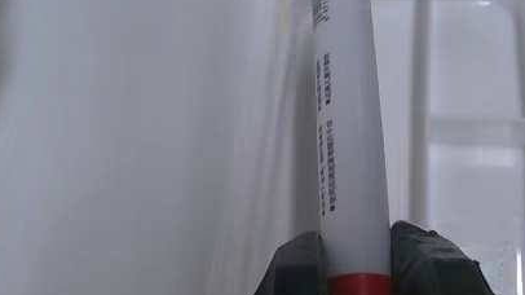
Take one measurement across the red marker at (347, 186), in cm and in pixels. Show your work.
True size ≈ 1.3 cm
Opposite edges: (320, 188), (386, 185)
Apparent size = √((386 − 320)² + (188 − 185)²) = 66 px
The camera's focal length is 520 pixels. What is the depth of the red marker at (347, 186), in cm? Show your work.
Depth = focal length × true size ÷ apparent size = 520 × 1.3 ÷ 66 = 10.2 cm
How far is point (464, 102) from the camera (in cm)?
17.3
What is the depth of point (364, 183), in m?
0.100
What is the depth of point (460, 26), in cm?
18.3
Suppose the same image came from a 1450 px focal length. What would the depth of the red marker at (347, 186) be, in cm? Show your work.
Depth = focal length × true size ÷ apparent size = 1450 × 1.3 ÷ 66 = 28.6 cm
